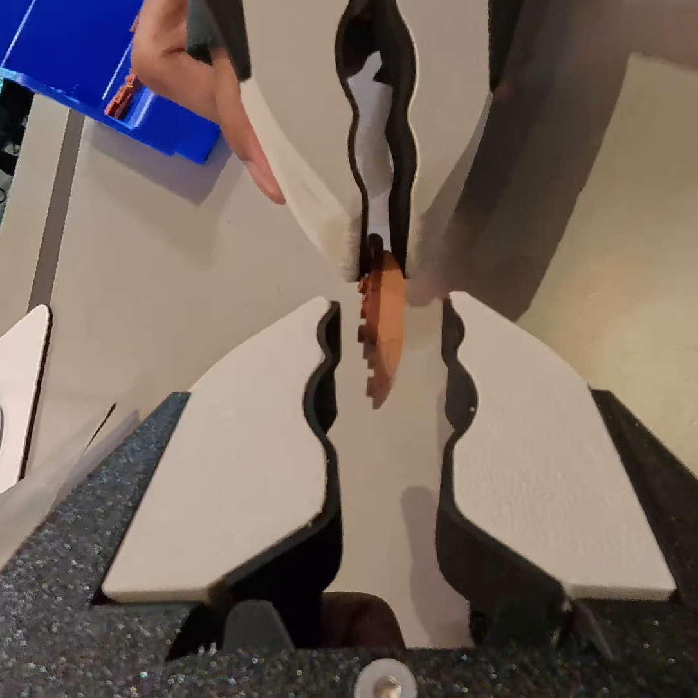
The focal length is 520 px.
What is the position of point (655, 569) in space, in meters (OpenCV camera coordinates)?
(0.038, 0.027, 0.062)

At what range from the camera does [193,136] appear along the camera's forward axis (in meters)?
0.32

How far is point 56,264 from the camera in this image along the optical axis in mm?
474

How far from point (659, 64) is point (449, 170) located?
0.09 meters

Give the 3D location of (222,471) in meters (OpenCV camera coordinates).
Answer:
(-0.019, 0.018, 0.081)

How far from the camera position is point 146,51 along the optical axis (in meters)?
0.17

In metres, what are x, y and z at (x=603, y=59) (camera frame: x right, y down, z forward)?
(0.088, -0.100, 0.169)

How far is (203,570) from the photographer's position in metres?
0.07

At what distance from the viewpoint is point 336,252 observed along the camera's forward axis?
140 mm

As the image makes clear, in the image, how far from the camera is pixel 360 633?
11.5 cm

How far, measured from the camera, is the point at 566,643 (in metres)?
0.06

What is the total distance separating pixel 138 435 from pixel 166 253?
27.9 centimetres

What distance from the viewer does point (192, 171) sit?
354 millimetres

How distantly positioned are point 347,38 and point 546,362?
140 millimetres

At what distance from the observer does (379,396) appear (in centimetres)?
12.5

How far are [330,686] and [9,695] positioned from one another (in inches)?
1.32

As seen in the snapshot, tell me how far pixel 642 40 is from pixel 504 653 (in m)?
0.19
